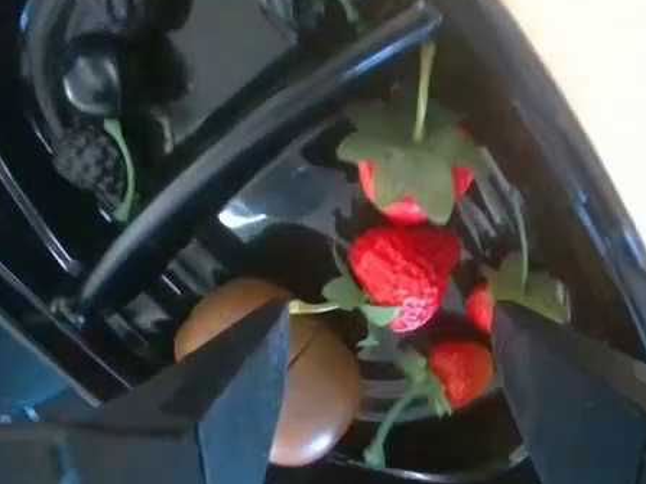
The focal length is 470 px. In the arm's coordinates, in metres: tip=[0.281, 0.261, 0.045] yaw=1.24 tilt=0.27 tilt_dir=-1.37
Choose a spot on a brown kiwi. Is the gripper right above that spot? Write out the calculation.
Brown kiwi: at (325, 392)
Where the gripper would land: (415, 273)
Gap right in the picture ≈ -0.024 m
Gap up in the picture ≈ -0.041 m
Picture right, in the arm's axes = (cos(yaw), sin(yaw)) = (cos(1.24), sin(1.24)) = (0.325, 0.946)
Picture up, in the arm's axes = (-sin(yaw), cos(yaw)) = (-0.946, 0.325)
Move = gap right * picture right + gap up * picture up = -0.024 * (0.325, 0.946) + (-0.041) * (-0.946, 0.325) = (0.031, -0.036) m
New position = tip + move = (0.281, 0.261) + (0.031, -0.036) = (0.312, 0.225) m
Distance to move = sqrt(0.031^2 + (-0.036)^2) = 0.048 m
Lined up (within 0.02 m)? 0.048 >= 0.02, so no
